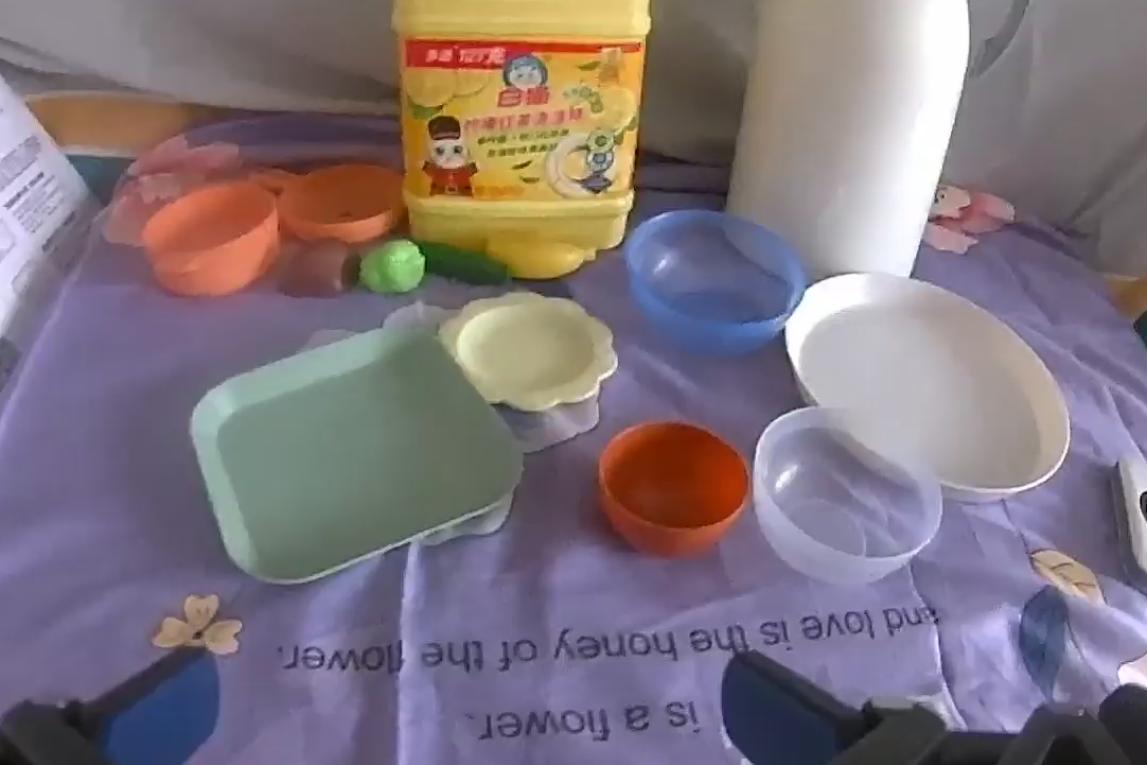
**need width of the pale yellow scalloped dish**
Around 8.9 cm

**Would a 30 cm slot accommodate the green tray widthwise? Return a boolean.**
True

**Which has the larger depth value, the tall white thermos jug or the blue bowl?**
The blue bowl

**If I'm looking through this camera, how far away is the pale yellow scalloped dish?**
Around 44.0 cm

